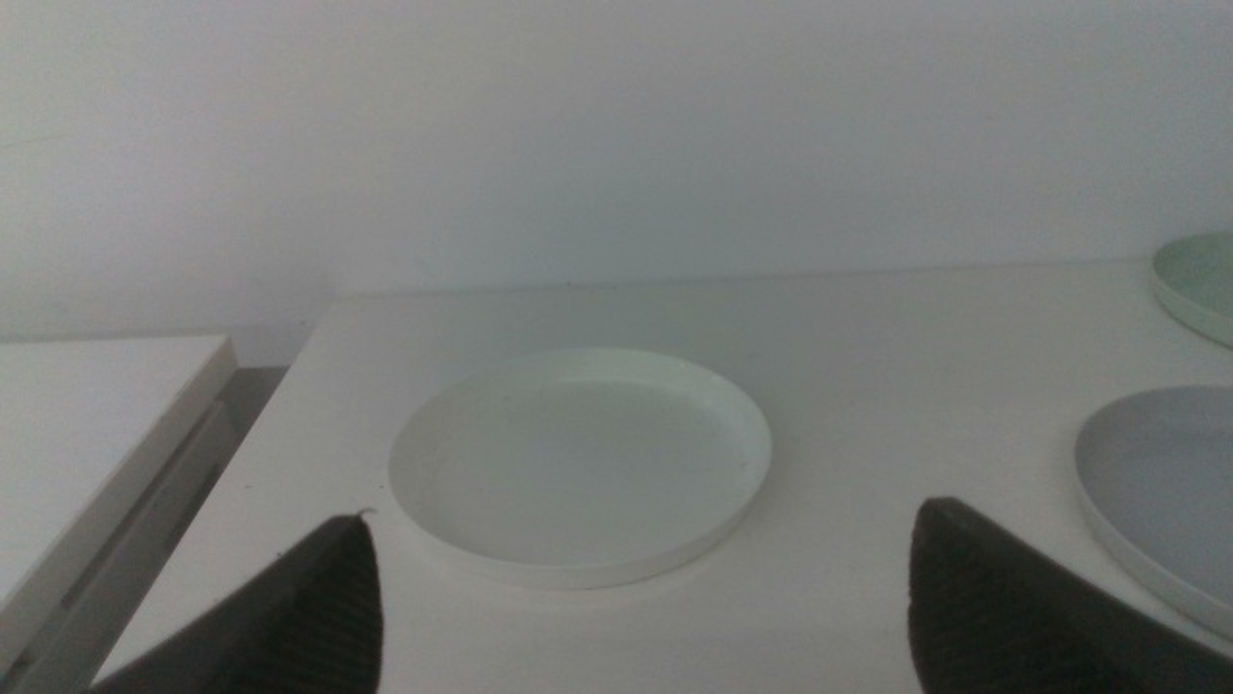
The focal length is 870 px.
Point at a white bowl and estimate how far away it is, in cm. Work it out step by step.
Location: (580, 463)
Edge pixels: (390, 469), (767, 469)
Apparent size = 767 - 390 = 377 px
Actual size ≈ 17.7 cm
Depth = focal length · actual size / apparent size = 870 · 17.7 / 377 = 40.8 cm
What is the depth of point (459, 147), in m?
0.580
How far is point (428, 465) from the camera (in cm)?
43.1
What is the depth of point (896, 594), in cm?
34.8
